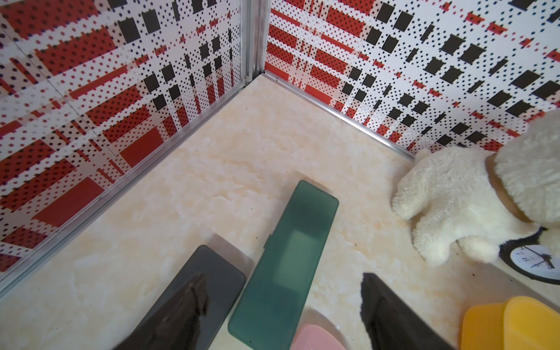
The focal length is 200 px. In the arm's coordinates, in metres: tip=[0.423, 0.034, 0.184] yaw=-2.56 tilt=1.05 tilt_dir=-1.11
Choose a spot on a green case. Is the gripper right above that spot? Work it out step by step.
Green case: pixel (267, 314)
Spot straight below the gripper: (255, 297)
Error right in the picture ≈ 0.014 m
Error up in the picture ≈ -0.015 m
Picture right, in the arm's axes = (cos(yaw), sin(yaw)) = (cos(-2.56), sin(-2.56)) = (-0.836, -0.549)
Picture up, in the arm's axes = (-sin(yaw), cos(yaw)) = (0.549, -0.836)
Move = error right × picture right + error up × picture up = 0.014 × (-0.836, -0.549) + (-0.015) × (0.549, -0.836) = (-0.020, 0.005) m
Target = tip + move = (0.423, 0.034) + (-0.020, 0.005) = (0.403, 0.039) m
Distance to move = √((-0.020)² + 0.005²) = 0.021 m
Lined up (within 0.02 m)? 0.021 ≥ 0.02, so no
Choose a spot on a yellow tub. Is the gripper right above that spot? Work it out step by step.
Yellow tub: pixel (491, 318)
Spot straight below the gripper: (255, 297)
Error right in the picture ≈ 0.269 m
Error up in the picture ≈ -0.021 m
Picture right, in the arm's axes = (cos(yaw), sin(yaw)) = (cos(-2.56), sin(-2.56)) = (-0.836, -0.549)
Picture up, in the arm's axes = (-sin(yaw), cos(yaw)) = (0.549, -0.836)
Move = error right × picture right + error up × picture up = 0.269 × (-0.836, -0.549) + (-0.021) × (0.549, -0.836) = (-0.236, -0.130) m
Target = tip + move = (0.423, 0.034) + (-0.236, -0.130) = (0.187, -0.096) m
Distance to move = √((-0.236)² + (-0.130)²) = 0.269 m
Lined up (within 0.02 m)? 0.269 ≥ 0.02, so no
